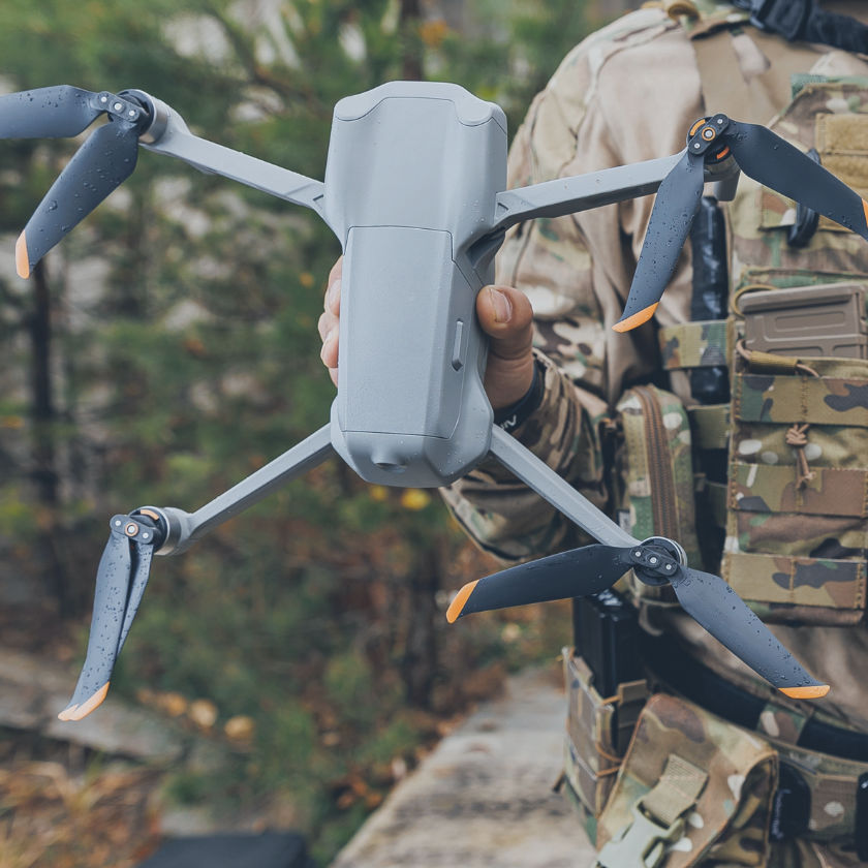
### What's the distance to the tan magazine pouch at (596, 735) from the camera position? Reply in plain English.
The distance between the lens and the tan magazine pouch at (596, 735) is 82.7 centimetres.

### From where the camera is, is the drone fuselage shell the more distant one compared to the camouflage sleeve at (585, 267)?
no

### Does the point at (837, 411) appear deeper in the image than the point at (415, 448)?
yes

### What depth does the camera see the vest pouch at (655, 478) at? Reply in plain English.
From the lens, the vest pouch at (655, 478) is about 78.4 centimetres away.

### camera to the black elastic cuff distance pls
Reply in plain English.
The range from the camera to the black elastic cuff is 72.3 centimetres.

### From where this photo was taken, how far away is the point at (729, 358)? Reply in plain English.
From where the picture was taken, the point at (729, 358) is about 77.6 centimetres away.

